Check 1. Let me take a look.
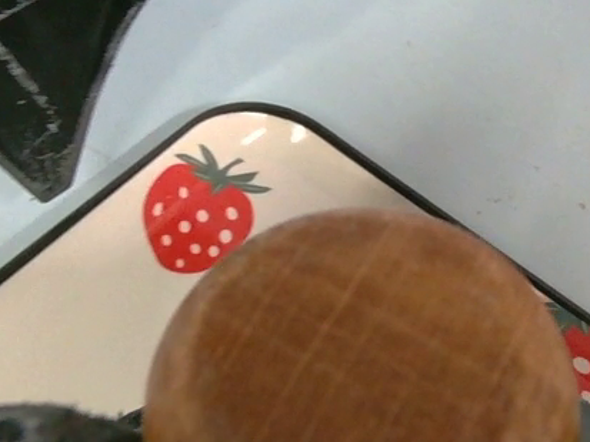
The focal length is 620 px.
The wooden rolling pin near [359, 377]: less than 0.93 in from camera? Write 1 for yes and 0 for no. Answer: 0
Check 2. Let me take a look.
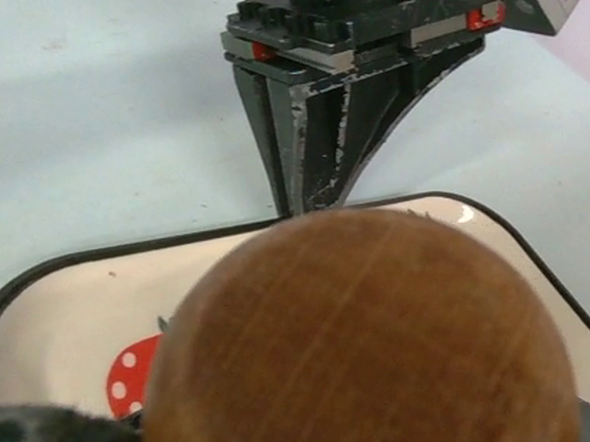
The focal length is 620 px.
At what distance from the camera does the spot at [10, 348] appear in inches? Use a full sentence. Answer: The distance between the lens and the spot at [10, 348] is 8.6 in.
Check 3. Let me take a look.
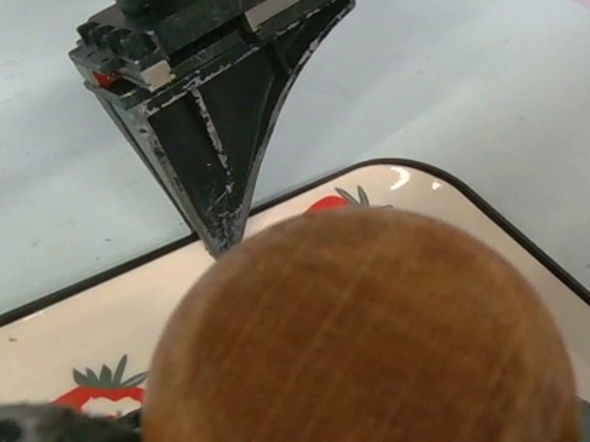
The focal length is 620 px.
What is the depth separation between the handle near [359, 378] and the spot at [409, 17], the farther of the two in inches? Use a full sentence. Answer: The depth offset of the spot at [409, 17] relative to the handle near [359, 378] is 16.2 in.
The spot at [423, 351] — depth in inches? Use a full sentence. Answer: Along the camera's viewing axis, the spot at [423, 351] is 2.4 in out.
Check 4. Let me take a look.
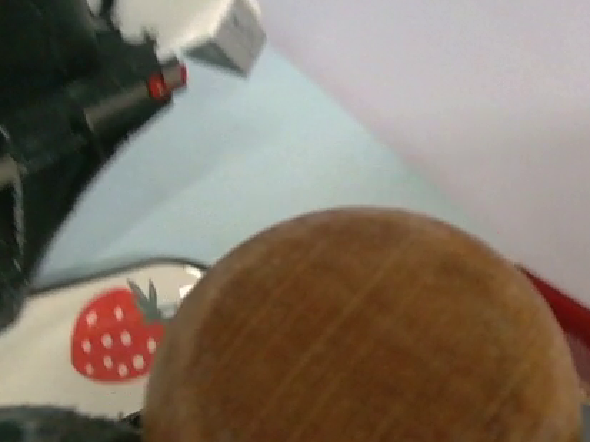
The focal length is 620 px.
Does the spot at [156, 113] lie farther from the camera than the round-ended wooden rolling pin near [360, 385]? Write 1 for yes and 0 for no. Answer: 1
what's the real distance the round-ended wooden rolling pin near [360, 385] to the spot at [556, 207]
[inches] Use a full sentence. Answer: The Euclidean distance from the round-ended wooden rolling pin near [360, 385] to the spot at [556, 207] measures 23.0 in.
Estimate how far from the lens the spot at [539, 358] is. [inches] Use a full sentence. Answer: By my estimate, the spot at [539, 358] is 2.5 in from the camera.
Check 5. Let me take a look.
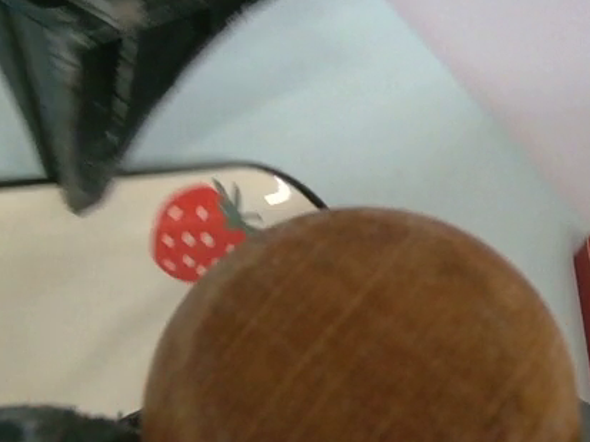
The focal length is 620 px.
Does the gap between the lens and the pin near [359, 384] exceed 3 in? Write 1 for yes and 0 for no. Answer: 0
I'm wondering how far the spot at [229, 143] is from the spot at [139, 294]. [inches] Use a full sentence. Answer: The Euclidean distance from the spot at [139, 294] to the spot at [229, 143] measures 4.6 in.
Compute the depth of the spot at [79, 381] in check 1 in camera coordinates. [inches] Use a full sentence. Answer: By my estimate, the spot at [79, 381] in check 1 is 8.9 in from the camera.
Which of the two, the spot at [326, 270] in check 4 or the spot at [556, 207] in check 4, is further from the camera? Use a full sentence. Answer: For the spot at [326, 270] in check 4 versus the spot at [556, 207] in check 4, the deeper object is the spot at [556, 207] in check 4.
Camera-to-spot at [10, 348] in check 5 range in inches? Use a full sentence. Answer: The spot at [10, 348] in check 5 sits 8.3 in from the camera.
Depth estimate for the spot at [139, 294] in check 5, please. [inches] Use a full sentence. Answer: By my estimate, the spot at [139, 294] in check 5 is 9.8 in from the camera.
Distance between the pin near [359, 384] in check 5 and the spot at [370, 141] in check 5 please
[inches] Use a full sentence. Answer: The estimated distance from the spot at [370, 141] in check 5 to the pin near [359, 384] in check 5 is 14.9 in.
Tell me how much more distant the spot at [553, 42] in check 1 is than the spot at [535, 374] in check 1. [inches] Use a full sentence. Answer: How much farther the spot at [553, 42] in check 1 is than the spot at [535, 374] in check 1 from the camera: 14.1 in.
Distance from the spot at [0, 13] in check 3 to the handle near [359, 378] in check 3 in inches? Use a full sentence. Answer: Going straight from the handle near [359, 378] in check 3 to the spot at [0, 13] in check 3 covers 16.7 in.
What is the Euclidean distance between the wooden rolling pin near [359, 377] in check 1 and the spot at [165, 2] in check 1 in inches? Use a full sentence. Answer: distance from the wooden rolling pin near [359, 377] in check 1 to the spot at [165, 2] in check 1 is roughly 13.0 in
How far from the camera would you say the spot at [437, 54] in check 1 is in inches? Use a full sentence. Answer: The spot at [437, 54] in check 1 is at a depth of 14.9 in.
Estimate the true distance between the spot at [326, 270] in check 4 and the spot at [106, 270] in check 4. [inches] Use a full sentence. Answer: The distance from the spot at [326, 270] in check 4 to the spot at [106, 270] in check 4 is 11.3 in.
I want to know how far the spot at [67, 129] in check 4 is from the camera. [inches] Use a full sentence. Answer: Measured from the camera, the spot at [67, 129] in check 4 is 8.9 in away.
